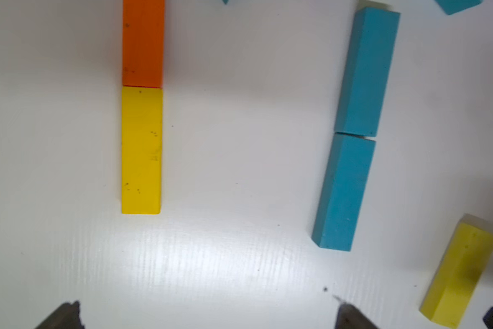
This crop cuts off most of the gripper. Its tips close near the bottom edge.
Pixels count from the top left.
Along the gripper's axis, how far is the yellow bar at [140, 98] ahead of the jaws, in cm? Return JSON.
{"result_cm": 14.0}

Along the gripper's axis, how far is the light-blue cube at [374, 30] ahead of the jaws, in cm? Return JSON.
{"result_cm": 17.2}

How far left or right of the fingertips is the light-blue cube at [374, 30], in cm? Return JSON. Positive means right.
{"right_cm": 12.8}

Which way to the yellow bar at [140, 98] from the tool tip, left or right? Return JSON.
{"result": "left"}

